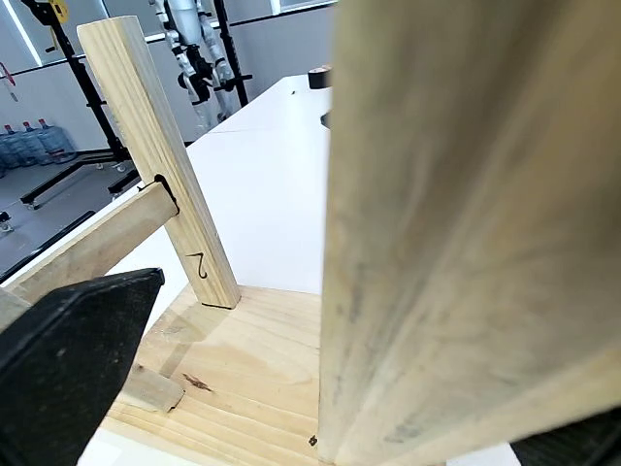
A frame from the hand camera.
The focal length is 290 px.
> What's the range from the camera to point (179, 404)?
213 millimeters
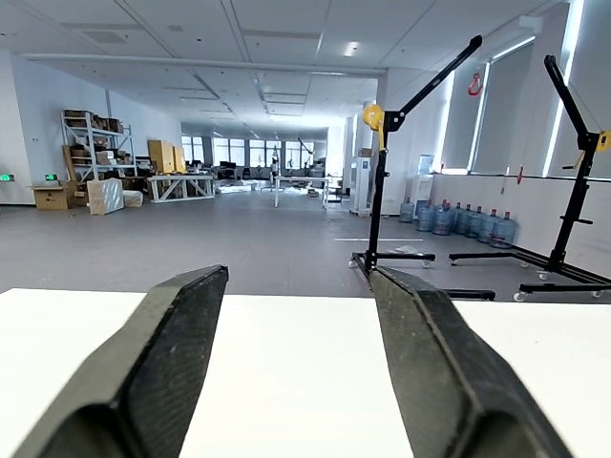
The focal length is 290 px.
> What's the range from the camera to point (389, 331)?
83 millimeters
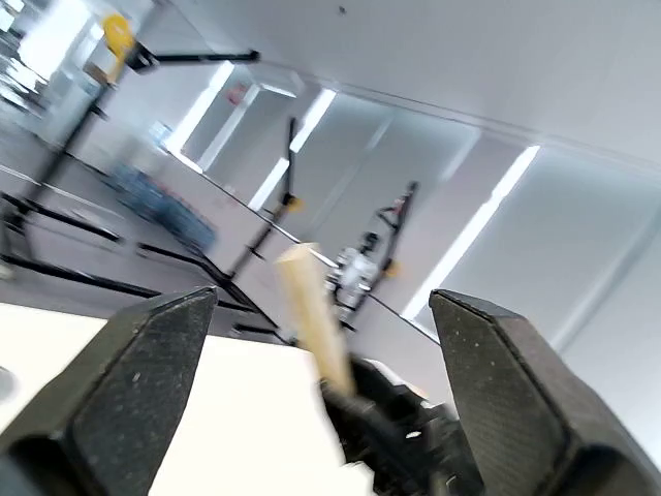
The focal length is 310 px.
> What's the range from the camera to point (132, 478)?
60 millimeters
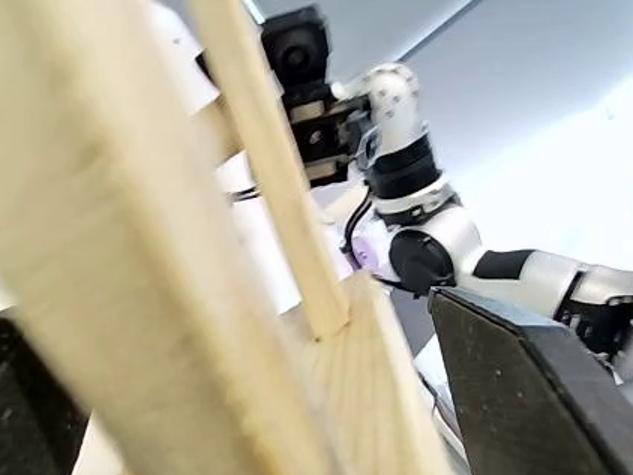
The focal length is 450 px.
> What's the range from the camera to point (510, 324)?
73 millimeters
